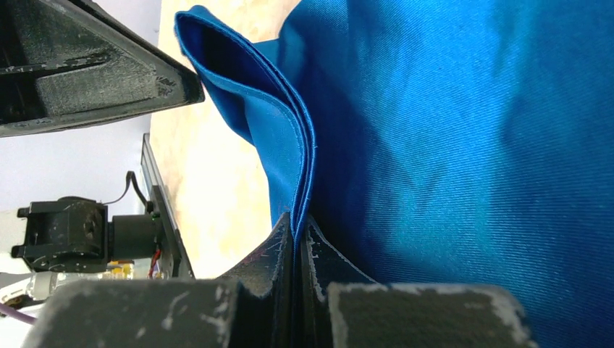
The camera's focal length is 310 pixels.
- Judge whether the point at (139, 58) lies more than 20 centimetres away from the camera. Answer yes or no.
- No.
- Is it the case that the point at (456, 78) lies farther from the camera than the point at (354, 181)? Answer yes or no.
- No.
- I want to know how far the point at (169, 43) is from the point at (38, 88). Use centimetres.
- 39.0 centimetres.
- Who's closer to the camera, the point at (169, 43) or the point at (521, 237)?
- The point at (521, 237).
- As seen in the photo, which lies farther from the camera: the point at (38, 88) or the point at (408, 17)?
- The point at (38, 88).
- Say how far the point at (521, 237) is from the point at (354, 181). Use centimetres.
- 6.2 centimetres.
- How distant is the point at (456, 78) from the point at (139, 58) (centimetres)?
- 11.9 centimetres.
